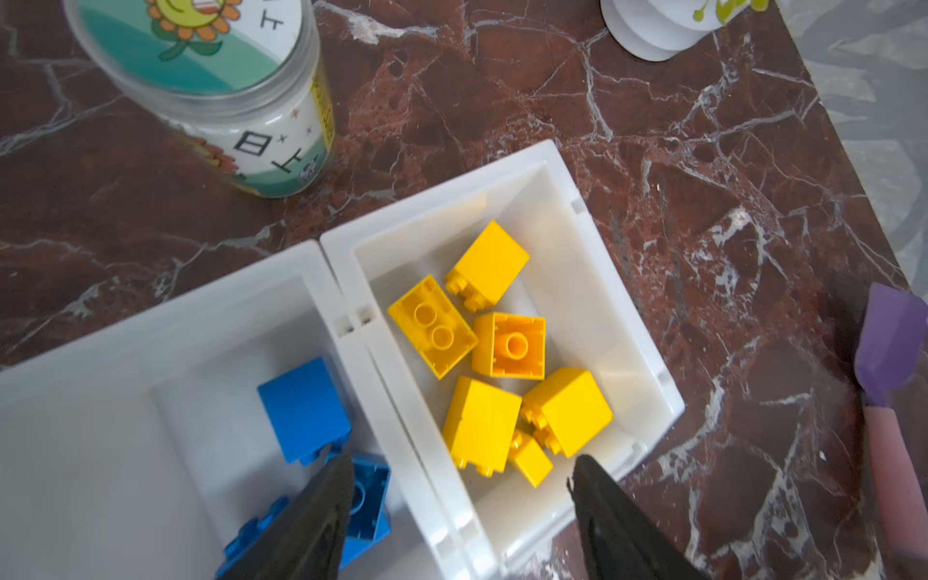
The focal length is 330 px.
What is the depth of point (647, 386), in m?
0.16
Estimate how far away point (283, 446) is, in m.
0.16
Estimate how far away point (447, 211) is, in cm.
15.3
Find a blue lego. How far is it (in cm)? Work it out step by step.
Location: (311, 424)
Edges: (291, 371), (322, 448)
Size in the image = sqrt((322 - 291)**2 + (448 - 371)**2) = 83 px
Physical size ~ 3.9 cm
Depth = focal length * physical size / size in the image = 330 * 3.9 / 83 = 15.5 cm
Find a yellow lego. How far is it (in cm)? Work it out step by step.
Location: (481, 276)
Edges: (464, 298), (512, 239)
Size in the image = sqrt((512 - 464)**2 + (298 - 239)**2) = 76 px
Physical size ~ 4.5 cm
Depth = focal length * physical size / size in the image = 330 * 4.5 / 76 = 19.5 cm
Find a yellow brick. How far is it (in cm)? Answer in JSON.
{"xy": [478, 429], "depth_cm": 17.8}
